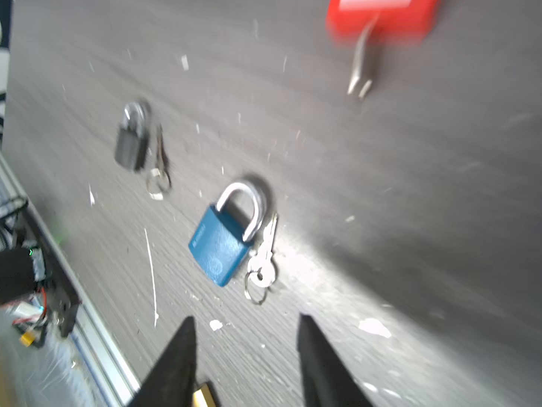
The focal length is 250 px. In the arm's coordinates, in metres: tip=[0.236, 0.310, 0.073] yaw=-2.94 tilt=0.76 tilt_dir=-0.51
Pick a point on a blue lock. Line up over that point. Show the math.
Blue lock: pixel (219, 245)
Where the gripper would land: (304, 282)
Error right in the image: about -0.050 m
Error up in the image: about 0.016 m
Image right, in the arm's axes = (cos(yaw), sin(yaw)) = (cos(-2.94), sin(-2.94)) = (-0.980, -0.200)
Image up, in the arm's axes = (-sin(yaw), cos(yaw)) = (0.200, -0.980)
Move = error right * image right + error up * image up = -0.050 * (-0.980, -0.200) + 0.016 * (0.200, -0.980) = (0.052, -0.006) m
New position = tip + move = (0.236, 0.310) + (0.052, -0.006) = (0.288, 0.304) m
Distance to move = sqrt(0.052^2 + (-0.006)^2) = 0.052 m
Already lined up (within 0.02 m)? 0.052 >= 0.02, so no
